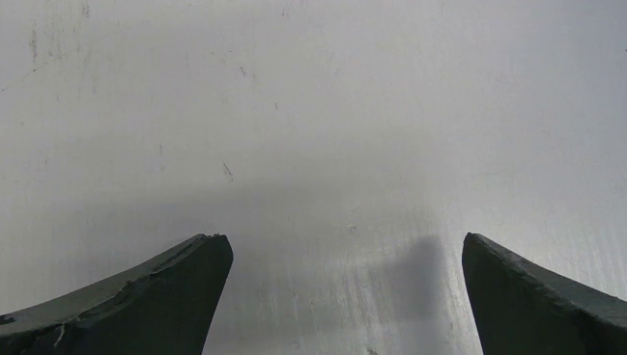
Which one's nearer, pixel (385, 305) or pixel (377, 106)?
pixel (385, 305)

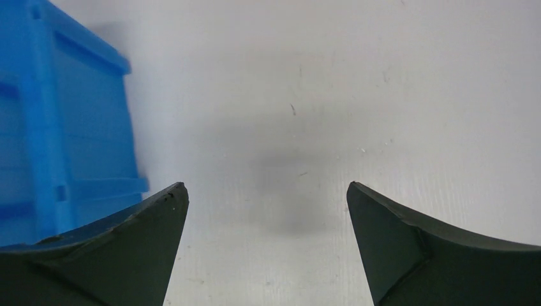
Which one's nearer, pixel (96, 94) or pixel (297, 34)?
pixel (96, 94)

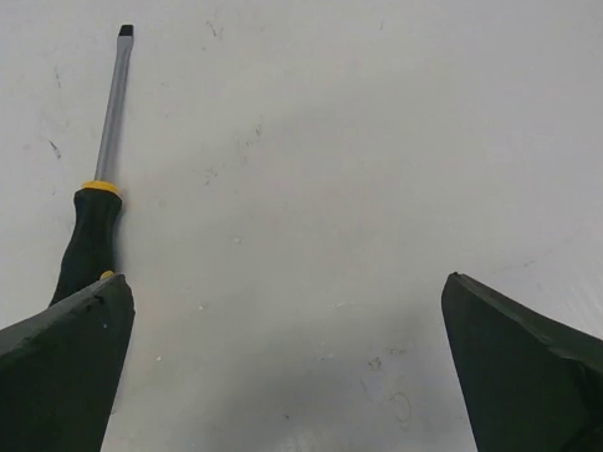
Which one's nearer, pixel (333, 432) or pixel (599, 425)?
pixel (599, 425)

